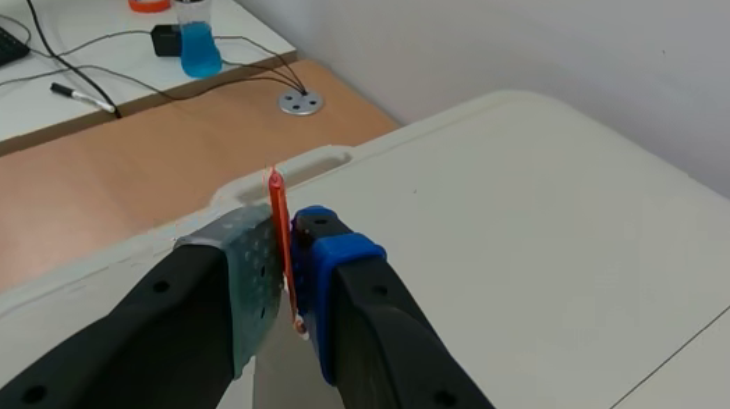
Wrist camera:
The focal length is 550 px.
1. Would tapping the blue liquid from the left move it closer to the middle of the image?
yes
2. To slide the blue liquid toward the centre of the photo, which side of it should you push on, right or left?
left
